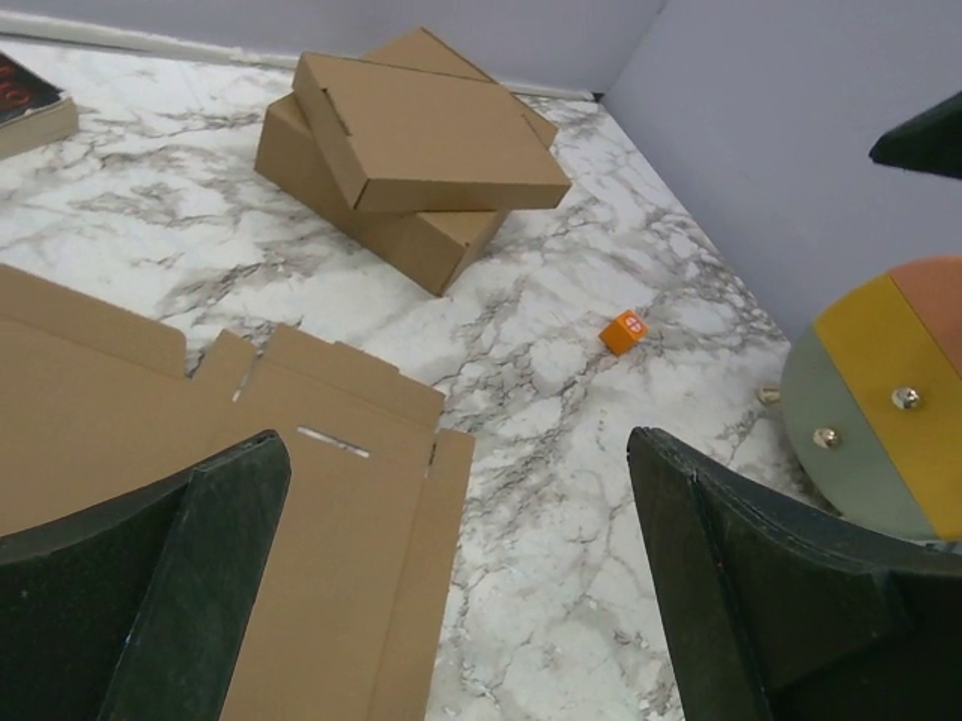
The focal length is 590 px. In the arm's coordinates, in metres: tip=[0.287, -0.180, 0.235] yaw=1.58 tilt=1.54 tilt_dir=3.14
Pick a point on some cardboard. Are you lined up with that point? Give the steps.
Cardboard: pixel (412, 141)
Where the gripper would land if lowered straight down: (280, 641)
Gap right in the picture ~ 0.009 m
Gap up in the picture ~ 0.322 m
Picture right, in the arm's axes = (cos(yaw), sin(yaw)) = (cos(1.58), sin(1.58)) = (-0.009, 1.000)
Picture up, in the arm's axes = (-sin(yaw), cos(yaw)) = (-1.000, -0.009)
Move = gap right * picture right + gap up * picture up = 0.009 * (-0.009, 1.000) + 0.322 * (-1.000, -0.009) = (-0.322, 0.006) m
Target = tip + move = (0.287, -0.180) + (-0.322, 0.006) = (-0.035, -0.174) m
Distance to move = sqrt((-0.322)**2 + 0.006**2) = 0.322 m
Lined up (within 0.02 m)? 0.322 >= 0.02, so no
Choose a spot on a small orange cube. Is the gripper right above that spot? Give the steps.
Small orange cube: pixel (626, 329)
Where the gripper would land if lowered straight down: (280, 641)
Gap right in the picture ~ 0.249 m
Gap up in the picture ~ 0.287 m
Picture right, in the arm's axes = (cos(yaw), sin(yaw)) = (cos(1.58), sin(1.58)) = (-0.009, 1.000)
Picture up, in the arm's axes = (-sin(yaw), cos(yaw)) = (-1.000, -0.009)
Move = gap right * picture right + gap up * picture up = 0.249 * (-0.009, 1.000) + 0.287 * (-1.000, -0.009) = (-0.289, 0.246) m
Target = tip + move = (0.287, -0.180) + (-0.289, 0.246) = (-0.002, 0.066) m
Distance to move = sqrt((-0.289)**2 + 0.246**2) = 0.380 m
Lined up (within 0.02 m)? 0.380 >= 0.02, so no
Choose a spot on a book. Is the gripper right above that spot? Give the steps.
Book: pixel (38, 111)
Where the gripper would land if lowered straight down: (280, 641)
Gap right in the picture ~ -0.223 m
Gap up in the picture ~ 0.293 m
Picture right, in the arm's axes = (cos(yaw), sin(yaw)) = (cos(1.58), sin(1.58)) = (-0.009, 1.000)
Picture up, in the arm's axes = (-sin(yaw), cos(yaw)) = (-1.000, -0.009)
Move = gap right * picture right + gap up * picture up = -0.223 * (-0.009, 1.000) + 0.293 * (-1.000, -0.009) = (-0.291, -0.226) m
Target = tip + move = (0.287, -0.180) + (-0.291, -0.226) = (-0.004, -0.406) m
Distance to move = sqrt((-0.291)**2 + (-0.226)**2) = 0.368 m
Lined up (within 0.02 m)? 0.368 >= 0.02, so no
